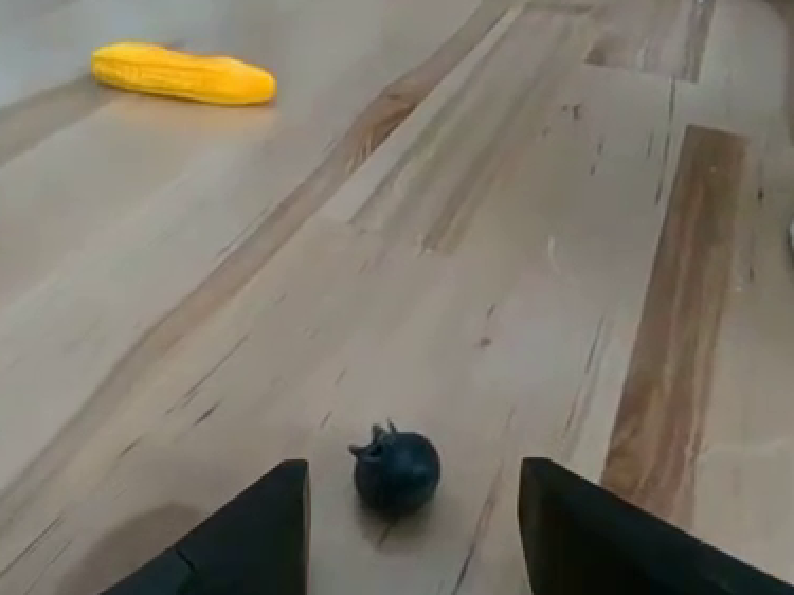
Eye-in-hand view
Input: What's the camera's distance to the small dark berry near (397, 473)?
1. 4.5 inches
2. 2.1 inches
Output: 1. 4.5 inches
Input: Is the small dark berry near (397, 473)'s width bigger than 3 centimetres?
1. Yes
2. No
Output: 2. No
